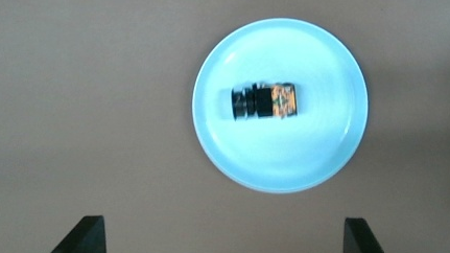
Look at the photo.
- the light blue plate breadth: 19 cm
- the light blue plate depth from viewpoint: 45 cm
